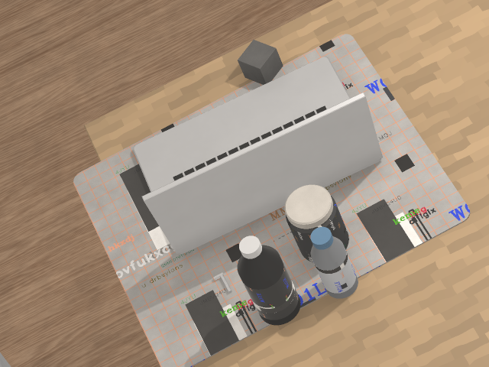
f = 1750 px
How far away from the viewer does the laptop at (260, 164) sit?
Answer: 8.3 feet.
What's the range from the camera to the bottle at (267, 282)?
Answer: 8.1 feet.
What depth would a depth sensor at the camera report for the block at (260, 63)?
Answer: 9.2 feet.
